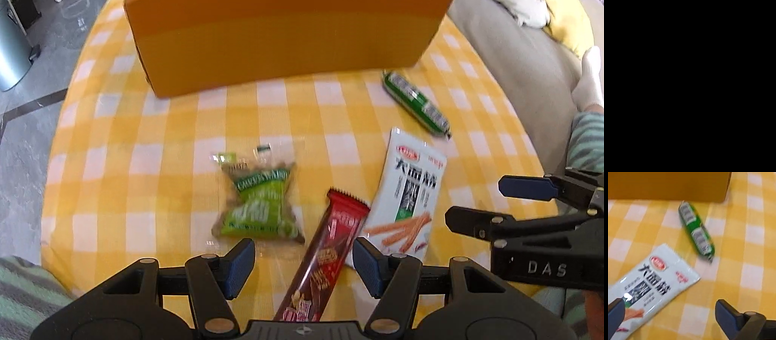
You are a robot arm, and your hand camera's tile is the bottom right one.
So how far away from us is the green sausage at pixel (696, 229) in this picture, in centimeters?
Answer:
23.6 centimeters
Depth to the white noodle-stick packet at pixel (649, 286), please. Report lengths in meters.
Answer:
0.214 meters
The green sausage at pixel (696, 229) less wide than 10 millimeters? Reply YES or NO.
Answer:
NO
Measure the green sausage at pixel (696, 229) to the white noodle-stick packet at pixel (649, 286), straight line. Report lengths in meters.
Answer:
0.085 meters
